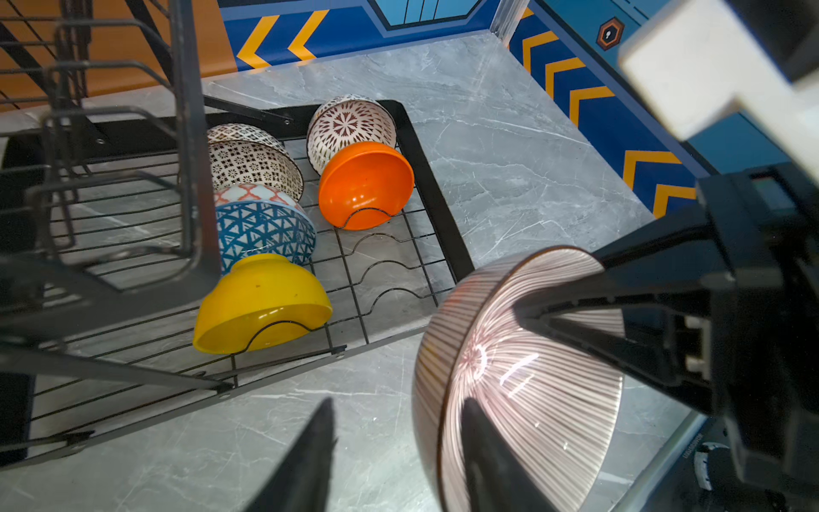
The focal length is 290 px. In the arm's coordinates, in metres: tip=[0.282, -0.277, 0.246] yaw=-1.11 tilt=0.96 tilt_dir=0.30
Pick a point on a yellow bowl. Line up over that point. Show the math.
Yellow bowl: pixel (262, 301)
Spot straight below the gripper: (351, 410)
Error right in the picture: about -0.078 m
Error up in the picture: about 0.067 m
Picture right, in the arm's axes = (cos(yaw), sin(yaw)) = (cos(-1.11), sin(-1.11)) = (0.445, -0.896)
Picture up, in the arm's axes = (-sin(yaw), cos(yaw)) = (0.896, 0.445)
Move = error right * picture right + error up * picture up = -0.078 * (0.445, -0.896) + 0.067 * (0.896, 0.445) = (0.025, 0.100) m
Target = tip + move = (0.282, -0.277) + (0.025, 0.100) = (0.307, -0.177) m
Distance to move = sqrt(0.025^2 + 0.100^2) = 0.103 m
Lined up before the move (within 0.02 m)? 0.103 >= 0.02, so no
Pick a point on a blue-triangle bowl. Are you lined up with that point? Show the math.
Blue-triangle bowl: pixel (265, 231)
Spot straight below the gripper: (351, 410)
Error right in the picture: about -0.092 m
Error up in the picture: about 0.131 m
Picture right, in the arm's axes = (cos(yaw), sin(yaw)) = (cos(-1.11), sin(-1.11)) = (0.445, -0.896)
Picture up, in the arm's axes = (-sin(yaw), cos(yaw)) = (0.896, 0.445)
Move = error right * picture right + error up * picture up = -0.092 * (0.445, -0.896) + 0.131 * (0.896, 0.445) = (0.076, 0.141) m
Target = tip + move = (0.282, -0.277) + (0.076, 0.141) = (0.358, -0.136) m
Distance to move = sqrt(0.076^2 + 0.141^2) = 0.160 m
Lined up (within 0.02 m)? 0.160 >= 0.02, so no
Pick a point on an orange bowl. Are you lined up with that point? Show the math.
Orange bowl: pixel (365, 184)
Spot straight below the gripper: (351, 410)
Error right in the picture: about -0.006 m (as if seen from straight overhead; perspective puts the point's pixel right of the landing spot)
Error up in the picture: about 0.228 m
Picture right, in the arm's axes = (cos(yaw), sin(yaw)) = (cos(-1.11), sin(-1.11)) = (0.445, -0.896)
Picture up, in the arm's axes = (-sin(yaw), cos(yaw)) = (0.896, 0.445)
Move = error right * picture right + error up * picture up = -0.006 * (0.445, -0.896) + 0.228 * (0.896, 0.445) = (0.202, 0.107) m
Target = tip + move = (0.282, -0.277) + (0.202, 0.107) = (0.484, -0.170) m
Distance to move = sqrt(0.202^2 + 0.107^2) = 0.229 m
Lined up (within 0.02 m)? 0.229 >= 0.02, so no
